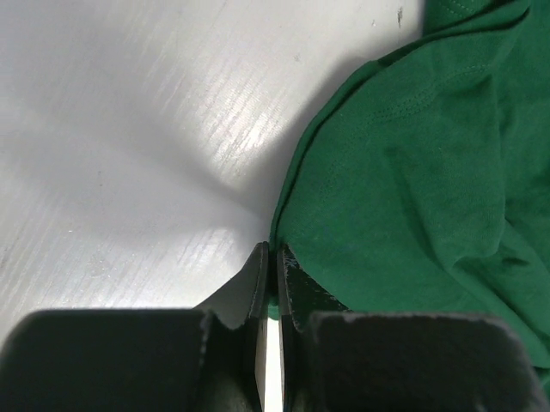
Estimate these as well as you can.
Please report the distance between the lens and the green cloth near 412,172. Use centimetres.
roughly 17 centimeters
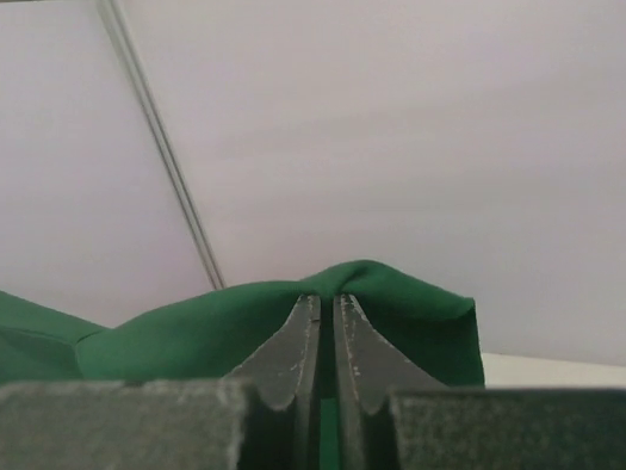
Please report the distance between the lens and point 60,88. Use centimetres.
roughly 99 centimeters
